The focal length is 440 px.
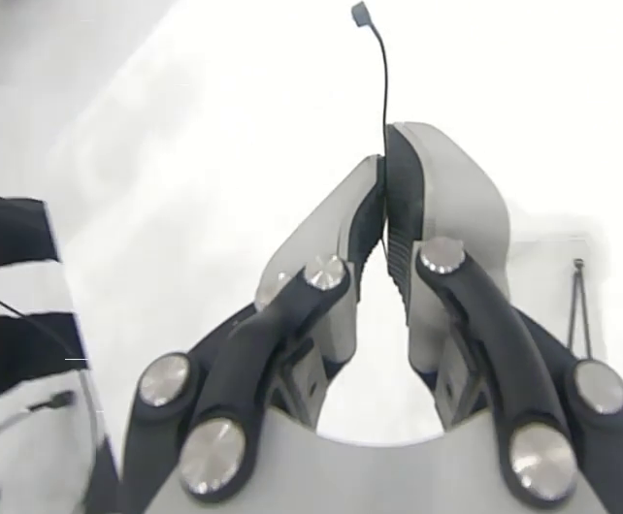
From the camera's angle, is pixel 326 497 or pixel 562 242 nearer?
pixel 326 497

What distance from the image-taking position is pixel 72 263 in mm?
495

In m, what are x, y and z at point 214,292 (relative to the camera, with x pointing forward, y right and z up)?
(0.385, -0.074, -0.023)

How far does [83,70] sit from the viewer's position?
1.804 m

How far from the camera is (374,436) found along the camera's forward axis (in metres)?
0.301

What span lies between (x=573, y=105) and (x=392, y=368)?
19.8 centimetres

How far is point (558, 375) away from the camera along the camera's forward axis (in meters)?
0.073

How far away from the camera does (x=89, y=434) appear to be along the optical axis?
162.0cm

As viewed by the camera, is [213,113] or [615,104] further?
[213,113]

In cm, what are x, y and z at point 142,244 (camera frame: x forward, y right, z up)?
(43.9, -15.2, 1.8)

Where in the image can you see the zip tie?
[383, 71]

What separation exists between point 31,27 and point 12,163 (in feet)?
2.144

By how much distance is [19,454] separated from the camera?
5.866 ft

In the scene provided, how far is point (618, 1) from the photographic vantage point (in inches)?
8.05

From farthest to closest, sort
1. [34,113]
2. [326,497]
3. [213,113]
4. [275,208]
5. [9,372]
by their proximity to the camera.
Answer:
[34,113]
[9,372]
[213,113]
[275,208]
[326,497]

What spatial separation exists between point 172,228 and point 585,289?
0.337 metres

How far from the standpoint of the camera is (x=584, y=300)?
0.226 metres

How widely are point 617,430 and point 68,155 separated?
0.566 meters
